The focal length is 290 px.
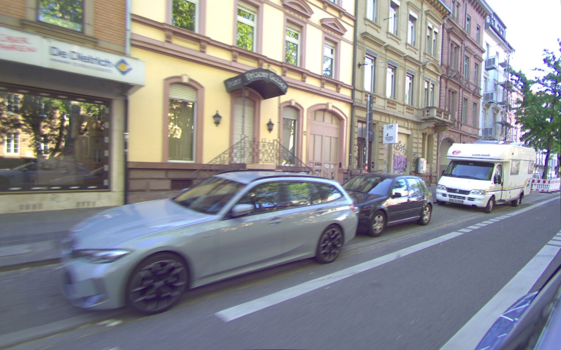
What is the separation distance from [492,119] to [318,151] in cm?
2643

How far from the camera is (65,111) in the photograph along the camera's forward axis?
34.4ft

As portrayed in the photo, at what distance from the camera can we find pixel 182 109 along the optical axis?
34.2 ft

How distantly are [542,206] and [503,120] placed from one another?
23.3 metres

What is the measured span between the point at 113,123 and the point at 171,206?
20.0 ft

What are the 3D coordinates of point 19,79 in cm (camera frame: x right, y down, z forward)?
(-633, -219, 714)

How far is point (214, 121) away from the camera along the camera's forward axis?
10573 mm

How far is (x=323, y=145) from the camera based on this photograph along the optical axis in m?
14.7

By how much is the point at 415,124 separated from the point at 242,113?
44.4 feet

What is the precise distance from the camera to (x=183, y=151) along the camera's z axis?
1052cm

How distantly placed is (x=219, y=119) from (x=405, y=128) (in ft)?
44.5

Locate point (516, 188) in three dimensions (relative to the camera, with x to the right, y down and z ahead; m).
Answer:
(10.56, 0.72, 12.77)

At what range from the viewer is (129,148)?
8806 millimetres

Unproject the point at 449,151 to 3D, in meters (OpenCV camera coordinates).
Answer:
(7.71, -0.88, 12.91)

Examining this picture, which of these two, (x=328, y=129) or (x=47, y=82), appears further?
(x=328, y=129)

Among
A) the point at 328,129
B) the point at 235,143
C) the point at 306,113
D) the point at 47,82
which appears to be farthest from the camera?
the point at 328,129

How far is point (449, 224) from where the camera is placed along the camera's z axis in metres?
8.47

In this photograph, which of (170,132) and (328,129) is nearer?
(170,132)

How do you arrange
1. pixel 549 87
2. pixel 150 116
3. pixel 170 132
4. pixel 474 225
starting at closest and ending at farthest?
pixel 474 225 < pixel 150 116 < pixel 170 132 < pixel 549 87

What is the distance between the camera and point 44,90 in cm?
746

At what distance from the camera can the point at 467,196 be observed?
11.5 m

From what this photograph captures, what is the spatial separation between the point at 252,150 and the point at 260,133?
776 millimetres

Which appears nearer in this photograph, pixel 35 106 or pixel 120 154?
pixel 120 154
